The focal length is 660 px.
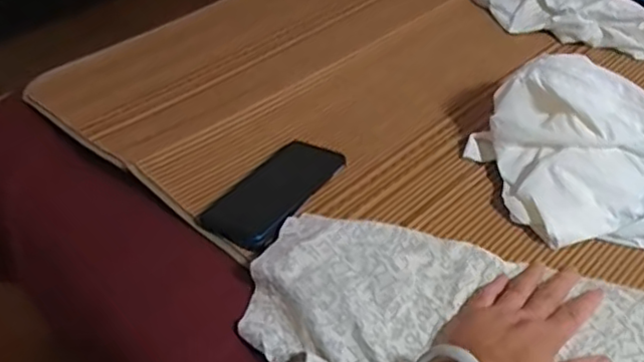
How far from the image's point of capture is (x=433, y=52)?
3.022 ft

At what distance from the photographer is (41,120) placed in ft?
2.926

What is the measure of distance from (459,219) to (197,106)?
403 mm

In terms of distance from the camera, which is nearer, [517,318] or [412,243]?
[517,318]

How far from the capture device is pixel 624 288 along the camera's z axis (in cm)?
57.3

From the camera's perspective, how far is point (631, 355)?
522 mm

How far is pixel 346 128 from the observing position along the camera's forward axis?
800 mm

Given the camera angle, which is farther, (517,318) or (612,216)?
(612,216)

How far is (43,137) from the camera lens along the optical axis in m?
0.878

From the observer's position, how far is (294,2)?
107.5cm

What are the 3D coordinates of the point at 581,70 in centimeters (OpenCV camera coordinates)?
(27.8, -11.8, 67.1)

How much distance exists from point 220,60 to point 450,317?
0.551m

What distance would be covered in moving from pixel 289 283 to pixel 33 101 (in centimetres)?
50.1

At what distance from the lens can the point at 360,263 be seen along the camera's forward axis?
628 mm

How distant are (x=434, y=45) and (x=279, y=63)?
224mm

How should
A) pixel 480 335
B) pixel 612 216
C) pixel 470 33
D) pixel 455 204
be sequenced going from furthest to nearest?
pixel 470 33 > pixel 455 204 > pixel 612 216 > pixel 480 335

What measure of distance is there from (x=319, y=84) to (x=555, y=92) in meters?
0.322

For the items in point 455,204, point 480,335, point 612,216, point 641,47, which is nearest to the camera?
point 480,335

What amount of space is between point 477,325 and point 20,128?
0.653m

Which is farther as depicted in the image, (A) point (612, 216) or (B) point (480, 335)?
(A) point (612, 216)

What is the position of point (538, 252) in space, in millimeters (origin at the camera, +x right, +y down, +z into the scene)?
(214, 70, 631)

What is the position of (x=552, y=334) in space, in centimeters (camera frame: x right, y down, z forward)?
(19.1, 12.7, 53.1)

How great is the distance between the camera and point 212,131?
81.3 cm
